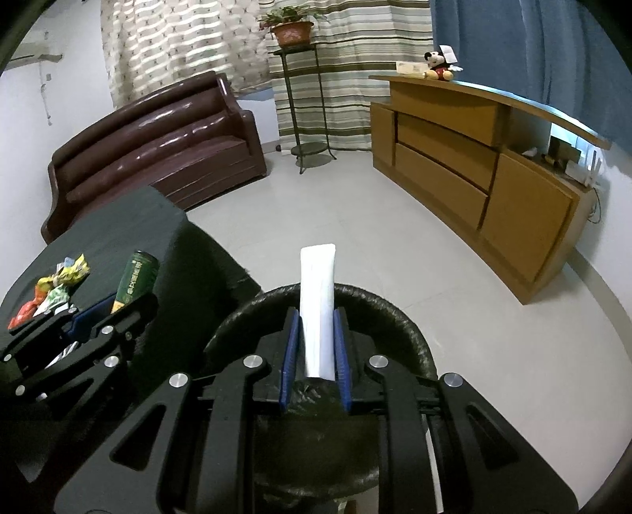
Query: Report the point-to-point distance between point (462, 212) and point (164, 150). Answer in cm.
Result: 203.7 cm.
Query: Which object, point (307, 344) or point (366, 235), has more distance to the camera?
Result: Point (366, 235).
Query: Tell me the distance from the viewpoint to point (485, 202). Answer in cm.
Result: 73.5 cm.
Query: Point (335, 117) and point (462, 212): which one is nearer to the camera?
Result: Point (462, 212).
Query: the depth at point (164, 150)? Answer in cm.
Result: 152.3 cm.
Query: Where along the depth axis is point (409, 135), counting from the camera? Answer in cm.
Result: 105.0 cm.
